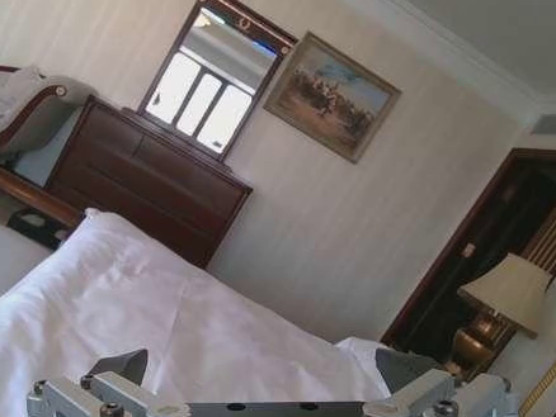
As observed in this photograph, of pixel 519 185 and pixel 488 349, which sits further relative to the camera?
pixel 519 185

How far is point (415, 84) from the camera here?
3691 mm

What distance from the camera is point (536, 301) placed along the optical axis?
2498 millimetres

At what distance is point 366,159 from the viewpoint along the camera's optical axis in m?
3.725

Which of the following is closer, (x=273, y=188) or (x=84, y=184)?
(x=84, y=184)

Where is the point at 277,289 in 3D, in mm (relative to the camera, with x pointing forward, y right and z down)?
(3772, -7, 618)

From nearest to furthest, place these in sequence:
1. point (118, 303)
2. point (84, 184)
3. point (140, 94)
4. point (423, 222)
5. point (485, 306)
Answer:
point (118, 303), point (485, 306), point (84, 184), point (140, 94), point (423, 222)

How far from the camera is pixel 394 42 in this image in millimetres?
3629

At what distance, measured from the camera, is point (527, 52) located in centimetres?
333.0

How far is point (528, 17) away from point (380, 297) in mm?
2066

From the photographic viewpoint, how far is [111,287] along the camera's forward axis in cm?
114.2

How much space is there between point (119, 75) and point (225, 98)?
2.417ft

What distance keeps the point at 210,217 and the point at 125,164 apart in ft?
2.047

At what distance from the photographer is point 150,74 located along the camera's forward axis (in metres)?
3.440

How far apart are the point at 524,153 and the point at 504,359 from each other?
156.8 centimetres

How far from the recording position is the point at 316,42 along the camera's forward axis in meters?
3.557

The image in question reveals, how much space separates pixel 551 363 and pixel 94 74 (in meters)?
3.199

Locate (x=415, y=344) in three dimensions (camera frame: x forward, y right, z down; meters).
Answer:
(3.814, 1.038, 1.032)

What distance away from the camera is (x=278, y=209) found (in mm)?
3692

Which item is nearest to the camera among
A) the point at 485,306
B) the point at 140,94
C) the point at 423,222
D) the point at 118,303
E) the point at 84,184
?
the point at 118,303

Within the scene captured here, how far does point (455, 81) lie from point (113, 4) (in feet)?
7.942

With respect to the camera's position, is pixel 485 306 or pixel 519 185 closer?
pixel 485 306

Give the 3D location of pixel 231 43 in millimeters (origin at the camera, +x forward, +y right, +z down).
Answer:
(3458, -319, -1113)
